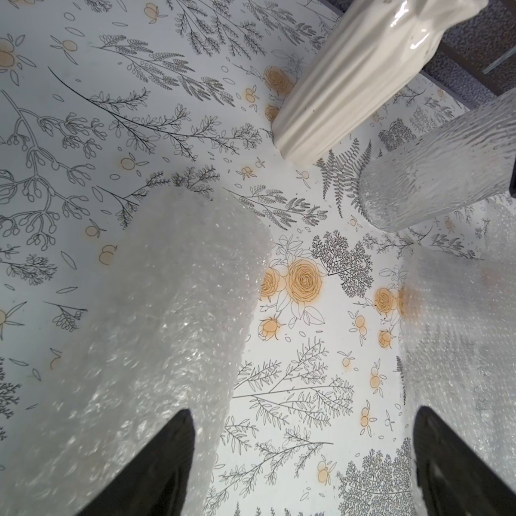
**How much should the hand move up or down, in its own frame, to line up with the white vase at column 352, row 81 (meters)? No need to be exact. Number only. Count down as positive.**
-0.10

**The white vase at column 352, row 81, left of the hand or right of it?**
right

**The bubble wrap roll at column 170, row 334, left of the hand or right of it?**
left

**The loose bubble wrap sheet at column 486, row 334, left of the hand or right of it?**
right

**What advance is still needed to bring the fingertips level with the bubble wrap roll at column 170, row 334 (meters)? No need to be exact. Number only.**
0.05

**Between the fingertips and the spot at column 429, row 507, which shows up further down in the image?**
the spot at column 429, row 507

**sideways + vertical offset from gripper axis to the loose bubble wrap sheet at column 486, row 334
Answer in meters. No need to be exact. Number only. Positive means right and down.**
0.26, 0.19

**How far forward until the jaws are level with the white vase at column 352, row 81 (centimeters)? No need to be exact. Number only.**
16

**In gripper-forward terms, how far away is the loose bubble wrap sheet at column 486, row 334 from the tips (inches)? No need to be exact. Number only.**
10

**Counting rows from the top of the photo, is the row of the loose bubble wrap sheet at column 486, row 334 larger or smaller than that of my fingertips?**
smaller

